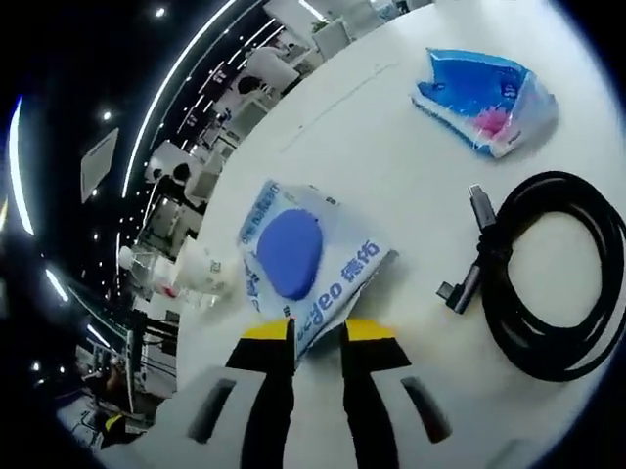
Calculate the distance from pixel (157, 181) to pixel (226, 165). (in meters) That's roughly 2.916 m.
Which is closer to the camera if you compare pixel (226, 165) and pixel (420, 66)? Pixel (420, 66) is nearer.
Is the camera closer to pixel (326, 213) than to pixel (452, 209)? No
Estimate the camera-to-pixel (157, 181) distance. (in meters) Looks like 2.665 m.
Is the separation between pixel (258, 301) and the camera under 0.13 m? No
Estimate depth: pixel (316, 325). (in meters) 0.125 m.
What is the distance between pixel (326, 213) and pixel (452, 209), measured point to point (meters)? The distance is about 0.105 m.
